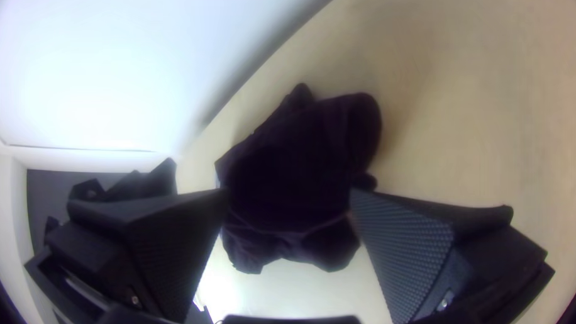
1. Give me the range from the camera to the point at <177, 230>. (in m) Reply in plain English.
It's roughly 0.066 metres from the lens.
2. Which is the closer of the two, the point at <118, 211> or the point at <272, 273>? Reply in plain English.
Pretty sure it's the point at <118, 211>.
3. What's the distance between the point at <356, 131> and the point at <346, 234>? (in m) Reply in plain English.
0.107 metres
4. I need to know: is the point at <346, 234> over 0.1 metres from the camera?
yes
5. From where this photo was taken, how far away is the point at <408, 201>? (in m) Reply in plain English.
I'd say 0.070 metres.
6. Is the point at <356, 131> less than 0.12 metres away from where the picture was taken?
no
